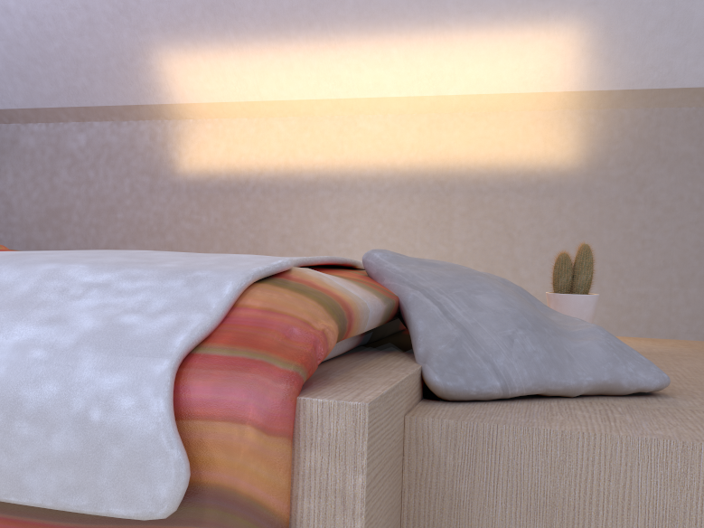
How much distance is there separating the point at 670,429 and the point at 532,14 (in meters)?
2.82

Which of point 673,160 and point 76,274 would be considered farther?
point 673,160

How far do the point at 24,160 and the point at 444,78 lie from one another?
248cm

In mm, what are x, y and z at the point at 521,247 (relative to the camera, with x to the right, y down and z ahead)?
(813, -79, 3888)

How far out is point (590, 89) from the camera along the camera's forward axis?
3740mm

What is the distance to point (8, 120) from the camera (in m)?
4.62

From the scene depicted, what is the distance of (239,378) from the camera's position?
35.8 inches

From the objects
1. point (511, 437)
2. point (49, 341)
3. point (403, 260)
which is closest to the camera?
point (49, 341)

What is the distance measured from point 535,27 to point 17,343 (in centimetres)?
309

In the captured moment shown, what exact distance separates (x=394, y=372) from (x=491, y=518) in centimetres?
23

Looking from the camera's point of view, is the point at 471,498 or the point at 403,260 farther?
the point at 403,260

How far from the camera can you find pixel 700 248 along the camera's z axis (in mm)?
3688

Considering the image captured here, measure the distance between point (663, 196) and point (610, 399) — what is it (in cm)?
268

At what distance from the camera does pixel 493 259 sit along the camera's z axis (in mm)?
3920

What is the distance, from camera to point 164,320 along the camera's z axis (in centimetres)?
99

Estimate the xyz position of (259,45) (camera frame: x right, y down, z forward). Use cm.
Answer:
(-45, -107, 393)

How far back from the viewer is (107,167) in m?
4.47

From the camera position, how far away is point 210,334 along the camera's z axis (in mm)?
981

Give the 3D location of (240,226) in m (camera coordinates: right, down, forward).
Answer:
(-0.59, -0.20, 4.26)

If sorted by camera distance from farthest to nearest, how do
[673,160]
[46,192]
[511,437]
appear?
[46,192] → [673,160] → [511,437]

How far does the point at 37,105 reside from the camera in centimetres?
449

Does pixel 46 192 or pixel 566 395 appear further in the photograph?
pixel 46 192

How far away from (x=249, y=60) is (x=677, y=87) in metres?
1.99
